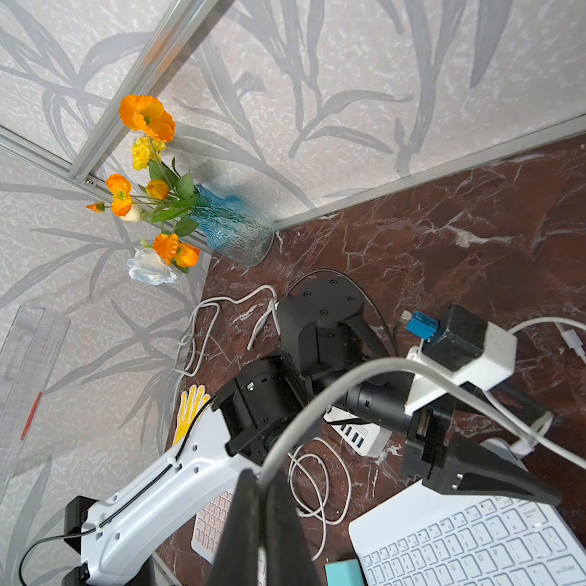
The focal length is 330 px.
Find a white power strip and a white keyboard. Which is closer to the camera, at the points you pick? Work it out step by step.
White power strip: pixel (366, 438), depth ~ 42.8 cm
White keyboard: pixel (428, 540), depth ~ 35.6 cm
Compare the depths: 35.6 < 42.8
Closer: white keyboard
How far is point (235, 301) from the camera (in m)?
0.805
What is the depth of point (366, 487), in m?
0.439
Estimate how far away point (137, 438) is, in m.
0.849
